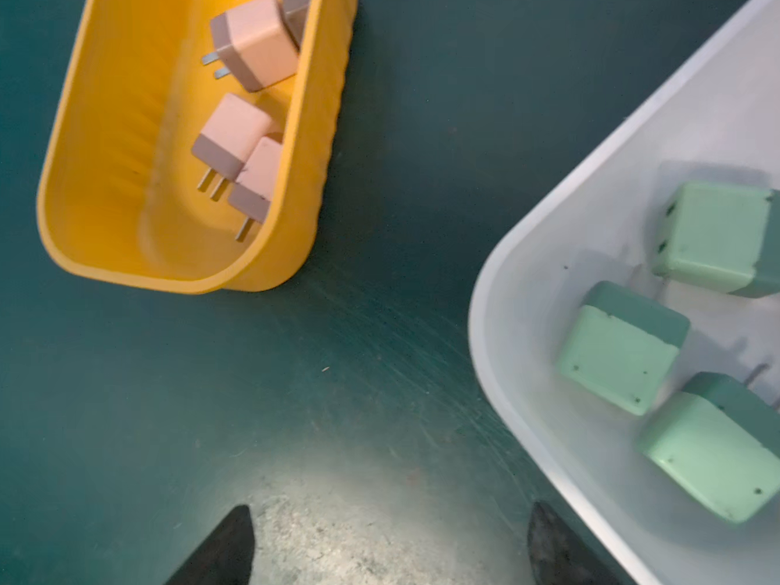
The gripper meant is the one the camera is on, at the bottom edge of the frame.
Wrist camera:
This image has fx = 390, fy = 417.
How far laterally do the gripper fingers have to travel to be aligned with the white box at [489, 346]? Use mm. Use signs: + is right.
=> 38
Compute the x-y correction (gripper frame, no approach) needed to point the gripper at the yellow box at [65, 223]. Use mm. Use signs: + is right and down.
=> (-199, -28)
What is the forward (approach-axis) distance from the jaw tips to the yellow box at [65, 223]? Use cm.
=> 17.3
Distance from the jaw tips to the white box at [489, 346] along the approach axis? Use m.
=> 0.076
